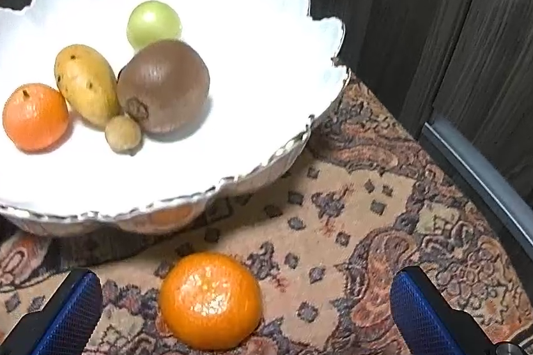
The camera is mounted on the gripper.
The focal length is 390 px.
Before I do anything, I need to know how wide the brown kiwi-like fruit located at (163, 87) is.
5.8 cm or so.
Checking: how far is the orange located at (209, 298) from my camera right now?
15.9 cm from the camera.
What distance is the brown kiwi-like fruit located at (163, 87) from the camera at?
The camera is 23.0 cm from the brown kiwi-like fruit located at (163, 87).
